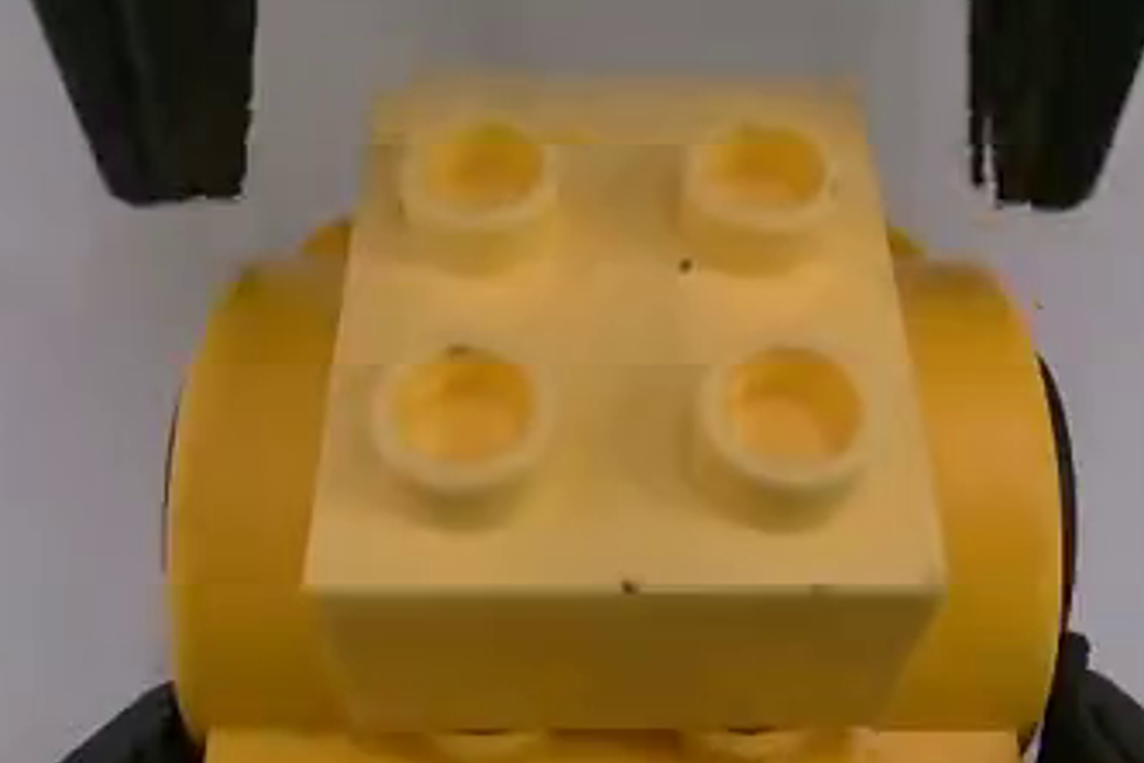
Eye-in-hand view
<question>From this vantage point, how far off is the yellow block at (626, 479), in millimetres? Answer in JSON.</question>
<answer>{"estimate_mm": 73}</answer>
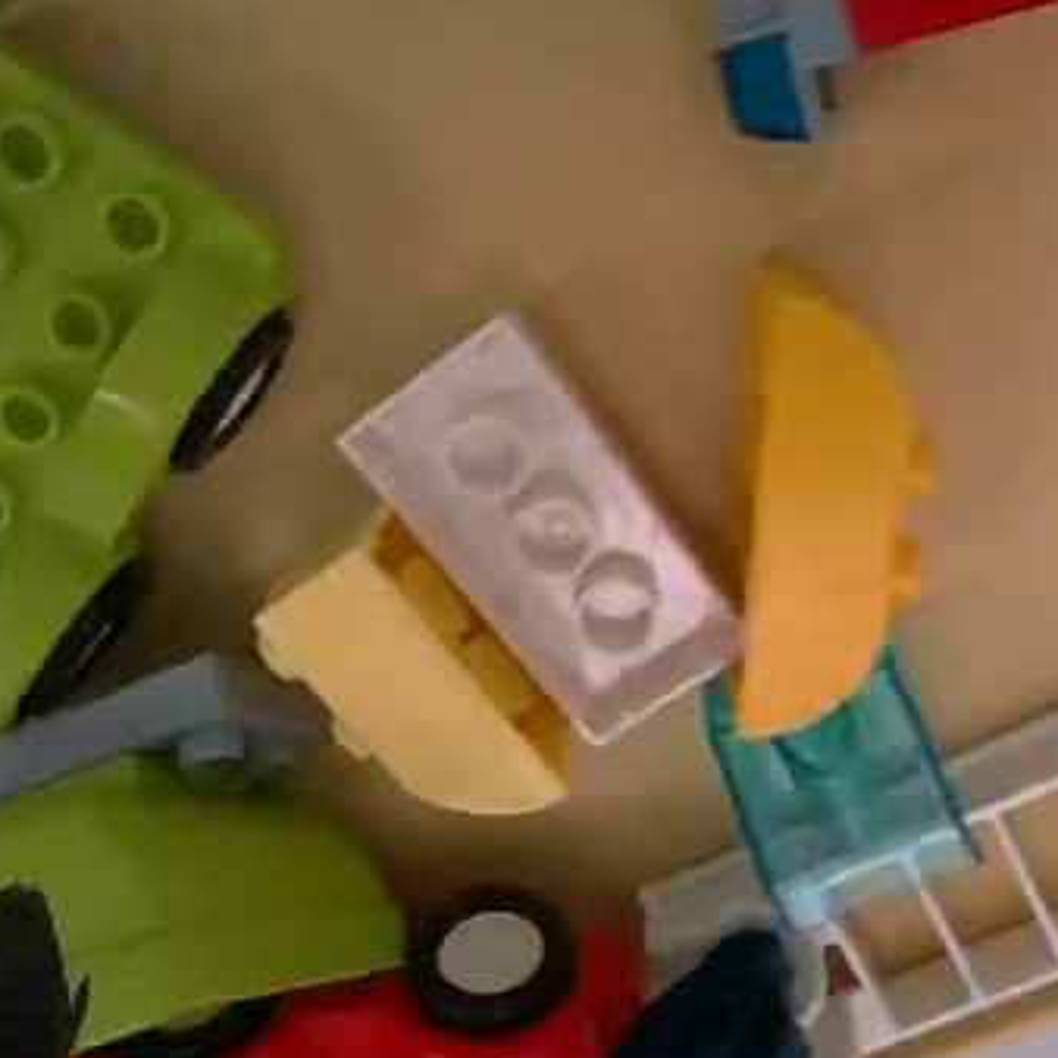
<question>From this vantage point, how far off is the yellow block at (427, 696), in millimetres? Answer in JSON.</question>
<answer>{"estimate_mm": 174}</answer>
